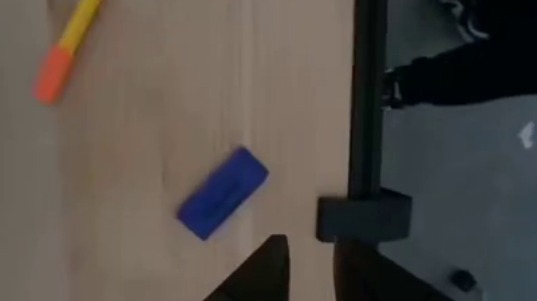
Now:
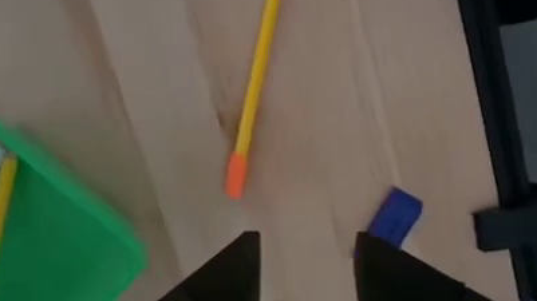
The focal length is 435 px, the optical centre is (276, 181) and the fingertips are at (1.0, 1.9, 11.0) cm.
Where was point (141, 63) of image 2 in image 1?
out of view
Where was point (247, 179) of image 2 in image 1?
[67, 83]
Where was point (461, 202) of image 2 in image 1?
[310, 183]
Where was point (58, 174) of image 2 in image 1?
out of view
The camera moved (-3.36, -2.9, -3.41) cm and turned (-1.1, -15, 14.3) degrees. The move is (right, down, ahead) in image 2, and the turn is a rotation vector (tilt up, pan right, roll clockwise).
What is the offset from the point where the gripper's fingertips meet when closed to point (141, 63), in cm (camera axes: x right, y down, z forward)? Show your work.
In image 1: out of view, so can't triangulate
Depth by eye ≈ 23.6 cm
Right of the camera = (x − centre x) × depth ÷ focal length = (141 − 276) × 23.6 ÷ 435 = -7.3 cm
Down from the camera = (y − centre y) × depth ÷ focal length = (63 − 181) × 23.6 ÷ 435 = -6.4 cm
Offset = (right, down, depth) − fingertips = (-7.3, -6.4, 23.6) − (1.0, 1.9, 11.0) = (-8.3, -8.3, 12.6) cm
Would the fingertips close on that exact spot? no
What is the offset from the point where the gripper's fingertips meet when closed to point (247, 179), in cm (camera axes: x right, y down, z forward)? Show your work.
In image 1: (67, 83)
Lens distortion: small
Without the rotation = (67, 83) rotated by (1.1, 15, -14.3) degrees = (176, 120)
Disparity in x = 176 − 247 = -71 px
Pixels from centre = 176 − 276 = -100 px
Depth = (focal length × move right − pixels from centre × move ahead) ÷ disparity = (435 × (-3.36) − (-100) × (-3.41)) ÷ (-71) = (-1461.6 − 341) ÷ (-71) = -1802.6 ÷ (-71) = 25.4 cm
Right of the camera = (x − centre x) × depth ÷ focal length = (247 − 276) × 25.4 ÷ 435 = -1.7 cm
Down from the camera = (y − centre y) × depth ÷ focal length = (179 − 181) × 25.4 ÷ 435 = -0.1 cm
Offset = (right, down, depth) − fingertips = (-1.7, -0.1, 25.4) − (1.0, 1.9, 11.0) = (-2.7, -2.0, 14.4) cm
Would the fingertips close on that exact spot? no
